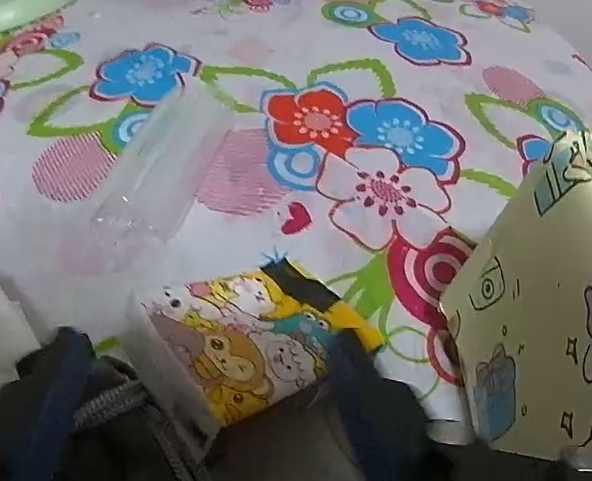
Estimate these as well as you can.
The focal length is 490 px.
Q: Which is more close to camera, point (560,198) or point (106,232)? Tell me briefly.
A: Point (560,198) is the nearer one.
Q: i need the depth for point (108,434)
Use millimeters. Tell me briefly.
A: Looks like 123 mm.
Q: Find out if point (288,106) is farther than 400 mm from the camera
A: no
